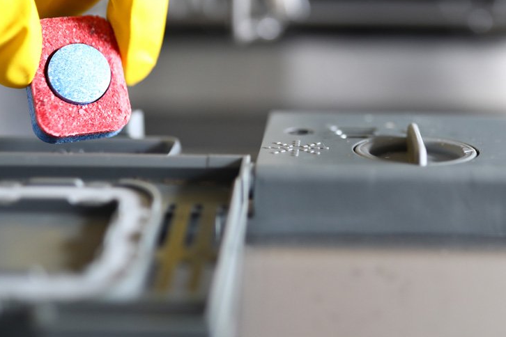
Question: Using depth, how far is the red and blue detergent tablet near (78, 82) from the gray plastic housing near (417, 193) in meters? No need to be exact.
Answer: 0.10 m

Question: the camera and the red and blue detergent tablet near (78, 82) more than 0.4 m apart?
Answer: nope

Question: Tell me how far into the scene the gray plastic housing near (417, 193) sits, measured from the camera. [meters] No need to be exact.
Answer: 0.29 m

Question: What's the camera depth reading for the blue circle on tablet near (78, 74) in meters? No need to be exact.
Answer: 0.30 m

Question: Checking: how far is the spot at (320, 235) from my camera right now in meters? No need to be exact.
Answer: 0.29 m

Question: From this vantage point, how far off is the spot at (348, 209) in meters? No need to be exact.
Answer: 0.29 m

